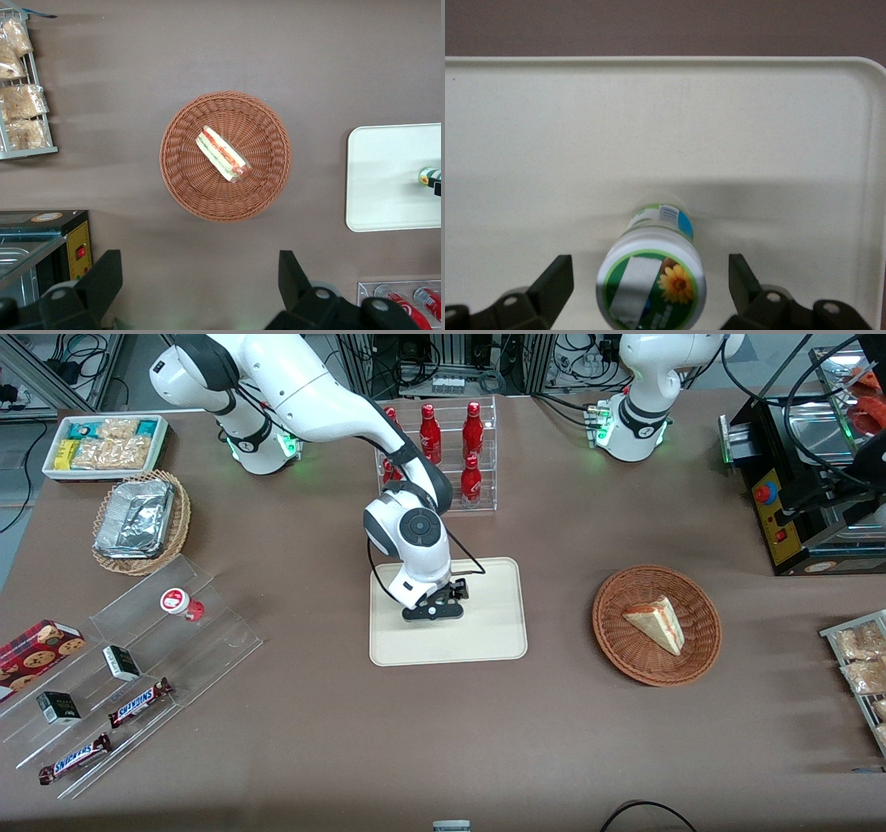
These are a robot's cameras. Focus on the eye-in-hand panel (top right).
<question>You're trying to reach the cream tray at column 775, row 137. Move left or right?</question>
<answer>right</answer>
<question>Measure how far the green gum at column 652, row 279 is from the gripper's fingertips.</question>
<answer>approximately 3.0 cm</answer>
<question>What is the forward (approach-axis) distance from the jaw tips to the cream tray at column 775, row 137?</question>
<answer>approximately 5.6 cm</answer>
